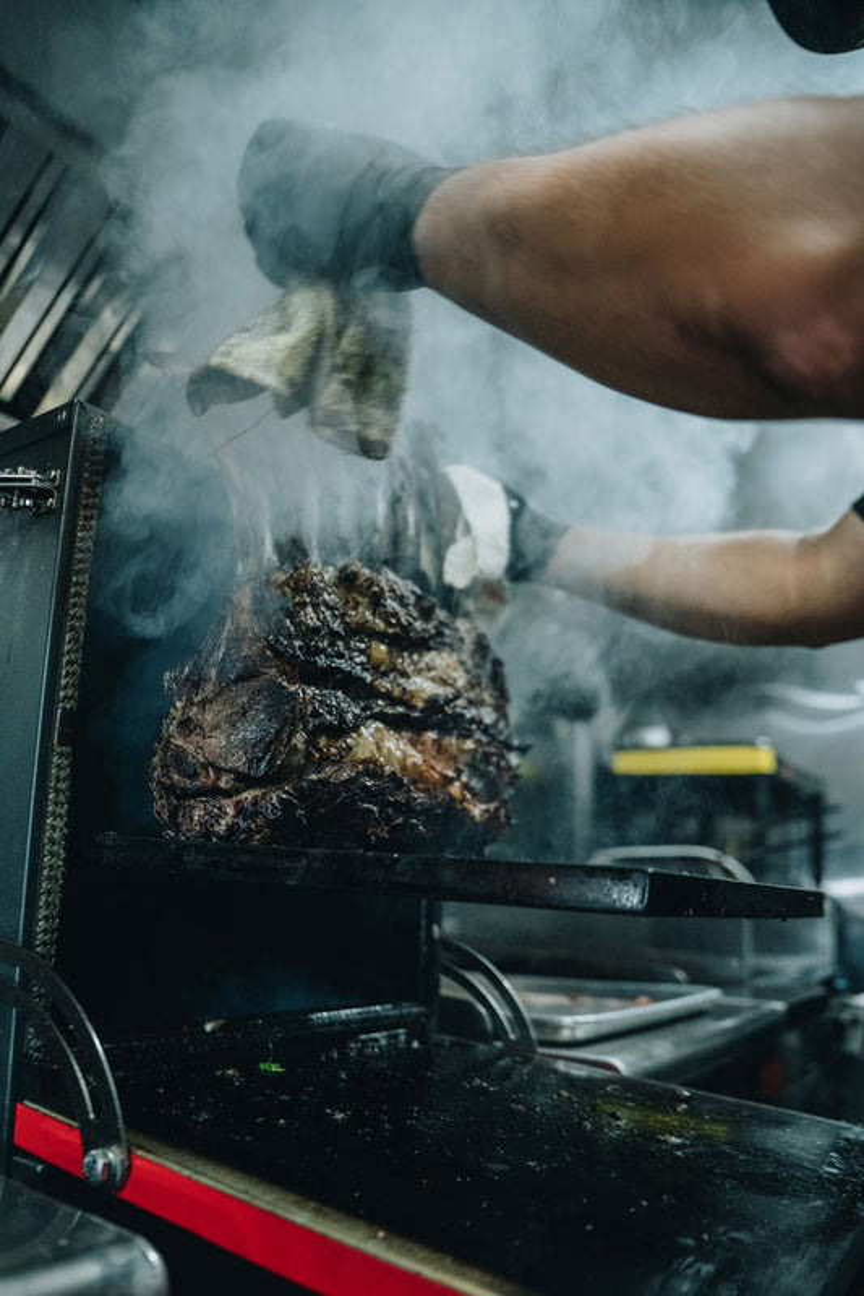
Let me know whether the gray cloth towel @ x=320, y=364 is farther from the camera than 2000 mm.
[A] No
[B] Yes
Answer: [A]
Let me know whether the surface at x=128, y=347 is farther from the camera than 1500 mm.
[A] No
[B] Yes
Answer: [A]
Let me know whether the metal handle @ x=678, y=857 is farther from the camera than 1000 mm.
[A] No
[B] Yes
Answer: [B]
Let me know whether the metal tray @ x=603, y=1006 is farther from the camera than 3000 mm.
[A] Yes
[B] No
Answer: [B]
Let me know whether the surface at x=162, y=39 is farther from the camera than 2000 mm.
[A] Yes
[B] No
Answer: [B]
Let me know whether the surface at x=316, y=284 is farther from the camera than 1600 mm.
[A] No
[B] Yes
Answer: [A]
